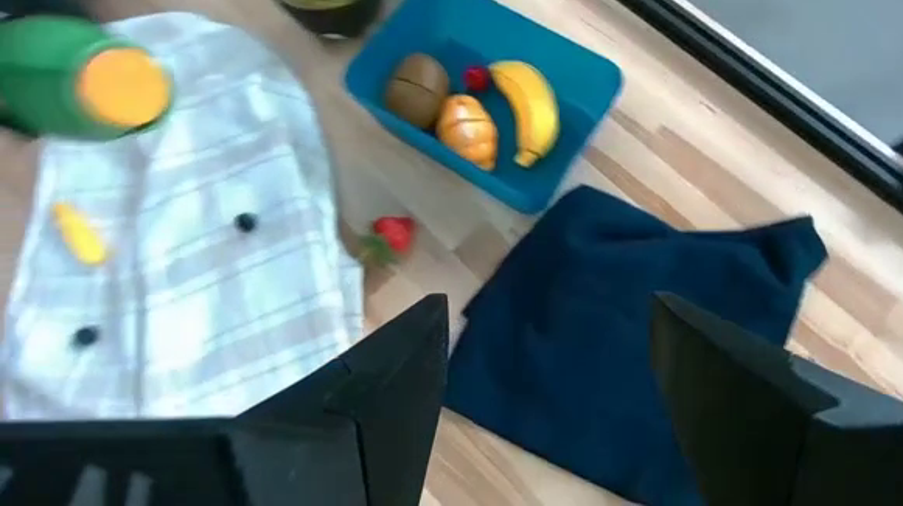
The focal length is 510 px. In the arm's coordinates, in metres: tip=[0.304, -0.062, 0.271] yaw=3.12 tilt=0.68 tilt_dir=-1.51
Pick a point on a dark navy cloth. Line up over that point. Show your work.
Dark navy cloth: pixel (550, 374)
Going straight down, the gripper lands at: (548, 369)
Offset right in the picture ≈ 0.002 m
Offset up in the picture ≈ -0.004 m
Picture right, in the arm's axes = (cos(yaw), sin(yaw)) = (cos(3.12), sin(3.12)) = (-1.000, 0.022)
Picture up, in the arm's axes = (-sin(yaw), cos(yaw)) = (-0.022, -1.000)
Move = offset right × picture right + offset up × picture up = 0.002 × (-1.000, 0.022) + (-0.004) × (-0.022, -1.000) = (-0.002, 0.004) m
Goal = tip + move = (0.304, -0.062) + (-0.002, 0.004) = (0.302, -0.058) m
Distance to move = √((-0.002)² + 0.004²) = 0.004 m
Lined up before the move (within 0.02 m)? 0.004 < 0.02, so yes
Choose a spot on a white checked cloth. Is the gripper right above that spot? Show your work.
White checked cloth: pixel (223, 306)
Going straight down, the gripper lands at: (548, 369)
Offset right in the picture ≈ -0.246 m
Offset up in the picture ≈ 0.045 m
Picture right, in the arm's axes = (cos(yaw), sin(yaw)) = (cos(3.12), sin(3.12)) = (-1.000, 0.022)
Picture up, in the arm's axes = (-sin(yaw), cos(yaw)) = (-0.022, -1.000)
Move = offset right × picture right + offset up × picture up = -0.246 × (-1.000, 0.022) + 0.045 × (-0.022, -1.000) = (0.245, -0.050) m
Goal = tip + move = (0.304, -0.062) + (0.245, -0.050) = (0.549, -0.112) m
Distance to move = √(0.245² + (-0.050)²) = 0.250 m
Lined up (within 0.02 m)? 0.250 ≥ 0.02, so no
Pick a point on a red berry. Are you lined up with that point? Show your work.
Red berry: pixel (474, 76)
Going straight down, the gripper lands at: (548, 369)
Offset right in the picture ≈ -0.057 m
Offset up in the picture ≈ 0.241 m
Picture right, in the arm's axes = (cos(yaw), sin(yaw)) = (cos(3.12), sin(3.12)) = (-1.000, 0.022)
Picture up, in the arm's axes = (-sin(yaw), cos(yaw)) = (-0.022, -1.000)
Move = offset right × picture right + offset up × picture up = -0.057 × (-1.000, 0.022) + 0.241 × (-0.022, -1.000) = (0.052, -0.242) m
Goal = tip + move = (0.304, -0.062) + (0.052, -0.242) = (0.356, -0.304) m
Distance to move = √(0.052² + (-0.242)²) = 0.248 m
Lined up (within 0.02 m)? 0.248 ≥ 0.02, so no
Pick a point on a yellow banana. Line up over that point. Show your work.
Yellow banana: pixel (519, 79)
Going straight down, the gripper lands at: (548, 369)
Offset right in the picture ≈ -0.019 m
Offset up in the picture ≈ 0.229 m
Picture right, in the arm's axes = (cos(yaw), sin(yaw)) = (cos(3.12), sin(3.12)) = (-1.000, 0.022)
Picture up, in the arm's axes = (-sin(yaw), cos(yaw)) = (-0.022, -1.000)
Move = offset right × picture right + offset up × picture up = -0.019 × (-1.000, 0.022) + 0.229 × (-0.022, -1.000) = (0.014, -0.229) m
Goal = tip + move = (0.304, -0.062) + (0.014, -0.229) = (0.318, -0.291) m
Distance to move = √(0.014² + (-0.229)²) = 0.229 m
Lined up before the move (within 0.02 m)? 0.229 ≥ 0.02, so no
